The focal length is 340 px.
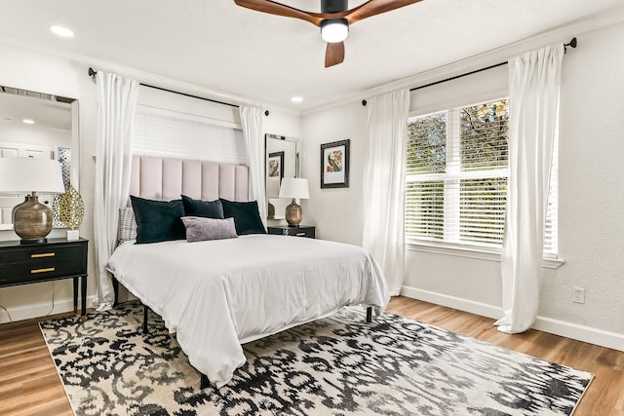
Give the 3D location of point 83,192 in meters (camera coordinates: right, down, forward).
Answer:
(-2.31, -0.16, 3.43)

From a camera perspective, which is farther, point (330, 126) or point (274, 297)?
point (330, 126)

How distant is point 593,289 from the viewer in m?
2.72

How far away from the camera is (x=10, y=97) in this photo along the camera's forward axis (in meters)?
3.06

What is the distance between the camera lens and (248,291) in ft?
6.99

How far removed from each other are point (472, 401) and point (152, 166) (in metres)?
3.66

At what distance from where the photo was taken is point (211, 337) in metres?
1.92

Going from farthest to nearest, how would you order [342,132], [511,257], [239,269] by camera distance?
[342,132] → [511,257] → [239,269]

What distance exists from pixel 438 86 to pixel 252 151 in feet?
8.05

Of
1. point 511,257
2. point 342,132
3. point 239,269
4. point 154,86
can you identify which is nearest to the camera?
point 239,269

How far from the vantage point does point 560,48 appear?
2.82 meters

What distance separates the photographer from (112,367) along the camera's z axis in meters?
2.20

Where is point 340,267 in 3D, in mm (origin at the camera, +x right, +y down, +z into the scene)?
(229, 474, 2713)

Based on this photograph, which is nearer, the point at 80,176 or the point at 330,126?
the point at 80,176

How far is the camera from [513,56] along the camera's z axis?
313cm

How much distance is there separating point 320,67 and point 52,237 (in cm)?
315

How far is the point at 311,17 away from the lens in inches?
87.7

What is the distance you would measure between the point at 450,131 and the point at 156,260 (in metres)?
3.16

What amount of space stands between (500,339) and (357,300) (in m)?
1.21

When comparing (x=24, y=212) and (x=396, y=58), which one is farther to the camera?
(x=396, y=58)

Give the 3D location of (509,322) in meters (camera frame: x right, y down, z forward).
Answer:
(1.75, 1.02, 3.02)

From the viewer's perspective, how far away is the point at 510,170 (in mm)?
3062

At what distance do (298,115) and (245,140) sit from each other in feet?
3.87
